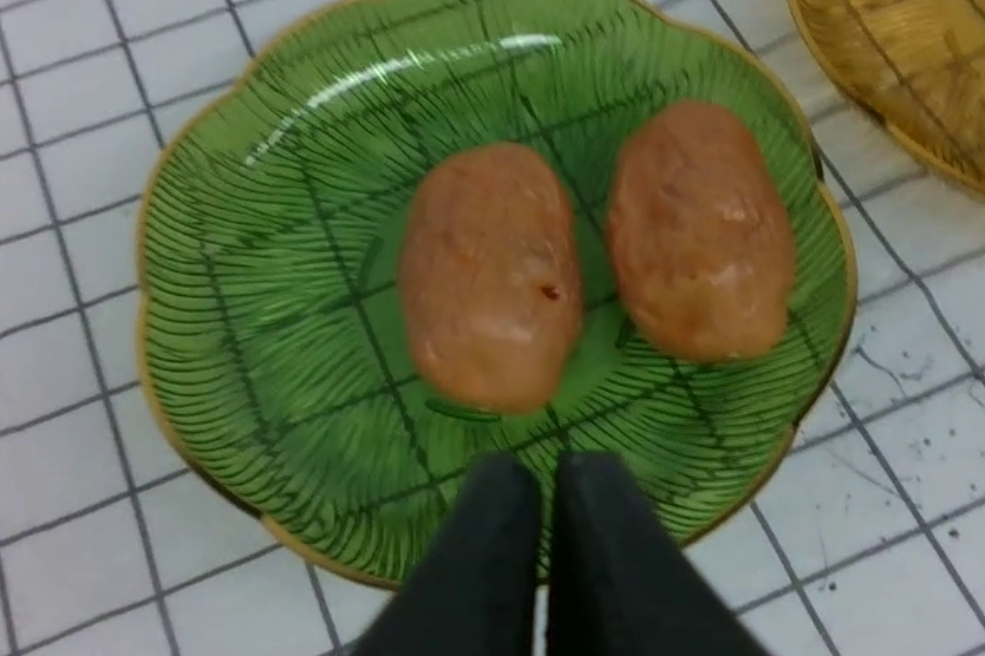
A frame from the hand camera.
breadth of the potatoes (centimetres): 6
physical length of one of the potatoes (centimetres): 9
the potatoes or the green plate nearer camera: potatoes
